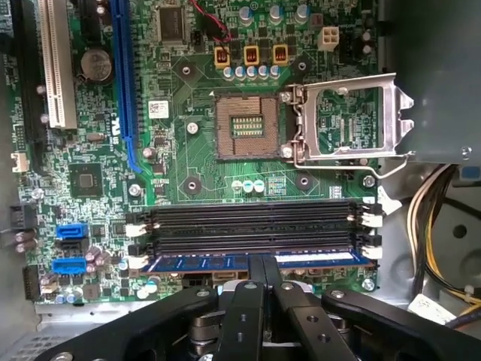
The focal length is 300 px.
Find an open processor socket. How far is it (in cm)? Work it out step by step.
Location: (247, 127)
Edge pixels: (246, 96), (247, 158)
Size in the image = sqrt((247 - 246)^2 + (158 - 96)^2) = 62 px
True size: about 4.0 cm
Depth = focal length * true size / size in the image = 300 * 4.0 / 62 = 19.4 cm
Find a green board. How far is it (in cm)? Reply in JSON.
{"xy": [187, 162], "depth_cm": 19.8}
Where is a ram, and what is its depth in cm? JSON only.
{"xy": [234, 263], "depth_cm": 18.4}
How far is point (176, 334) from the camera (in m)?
0.10
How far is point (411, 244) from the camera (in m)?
0.21
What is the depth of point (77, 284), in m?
0.21
